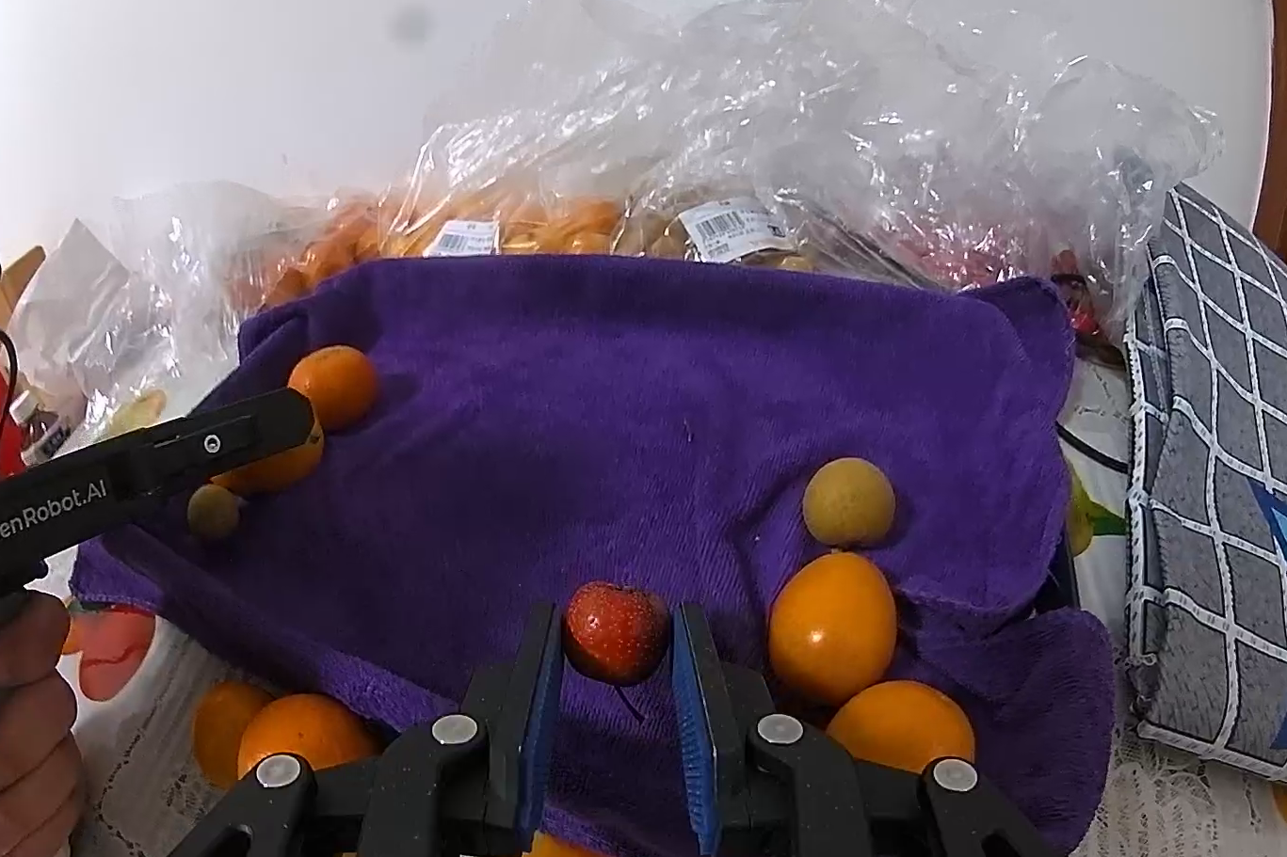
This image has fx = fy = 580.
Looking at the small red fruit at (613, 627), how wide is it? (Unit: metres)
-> 0.021 m.
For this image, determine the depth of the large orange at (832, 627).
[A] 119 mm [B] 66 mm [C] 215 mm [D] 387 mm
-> A
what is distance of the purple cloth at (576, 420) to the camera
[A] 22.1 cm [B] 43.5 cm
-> A
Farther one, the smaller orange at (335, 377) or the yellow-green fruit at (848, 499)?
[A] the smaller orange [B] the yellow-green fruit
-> A
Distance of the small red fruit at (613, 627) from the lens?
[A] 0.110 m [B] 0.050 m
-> A
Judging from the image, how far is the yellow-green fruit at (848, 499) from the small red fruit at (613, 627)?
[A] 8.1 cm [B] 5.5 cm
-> A
